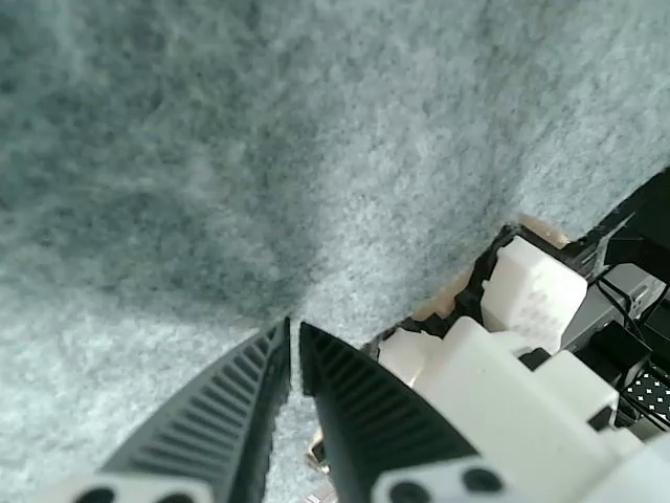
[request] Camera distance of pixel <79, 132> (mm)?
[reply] 81 millimetres or so.
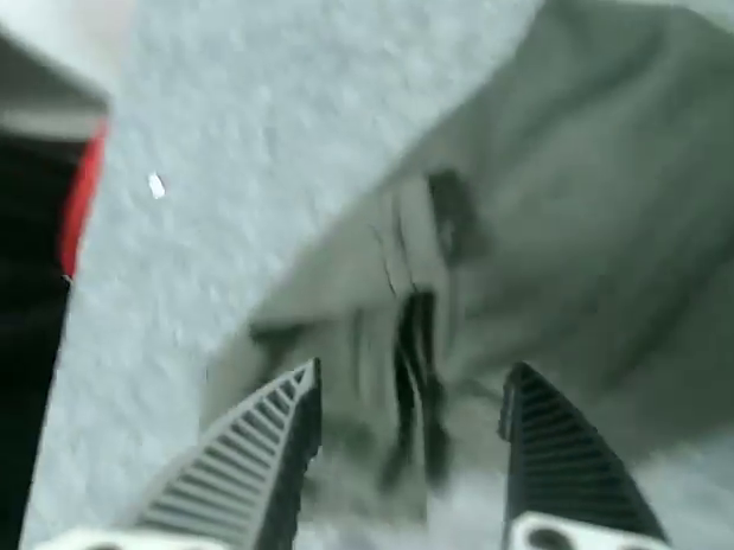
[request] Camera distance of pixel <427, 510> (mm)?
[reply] 217 millimetres or so.
